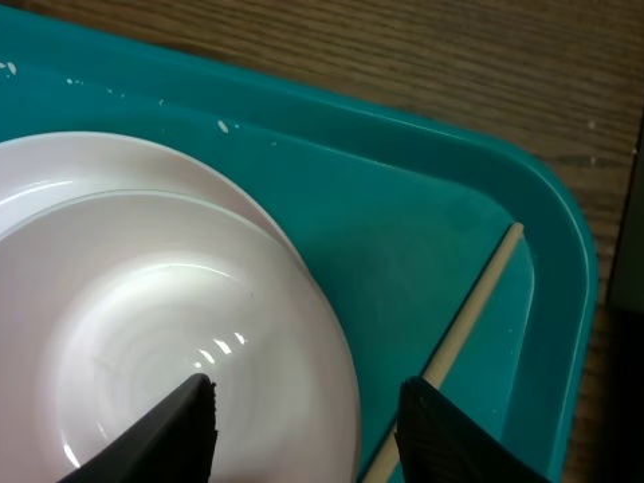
1. How do the spot at [545, 117] and the spot at [564, 330] compare, which is closer to the camera? Answer in a sentence.
From the camera's viewpoint, the closer of the spot at [545, 117] and the spot at [564, 330] is the spot at [564, 330].
2. Could you check if the spot at [346, 242] is closer to the camera than 74 millimetres?
Nope
3. The spot at [631, 311] is how far from the camera? Measure in millimetres. Answer in a sentence.
Looking through the camera, the spot at [631, 311] is about 158 millimetres away.
